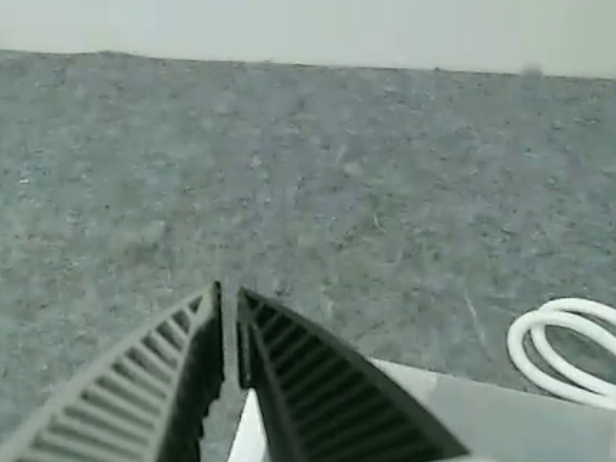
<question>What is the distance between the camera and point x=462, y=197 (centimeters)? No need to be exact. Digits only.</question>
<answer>40</answer>
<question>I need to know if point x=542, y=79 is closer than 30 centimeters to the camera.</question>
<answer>no</answer>
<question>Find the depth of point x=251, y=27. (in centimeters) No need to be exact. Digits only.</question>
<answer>49</answer>
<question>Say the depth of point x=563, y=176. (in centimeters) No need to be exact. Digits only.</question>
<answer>42</answer>
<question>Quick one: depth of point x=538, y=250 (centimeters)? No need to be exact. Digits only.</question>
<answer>38</answer>
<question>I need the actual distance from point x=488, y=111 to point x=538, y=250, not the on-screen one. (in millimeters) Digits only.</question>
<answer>134</answer>
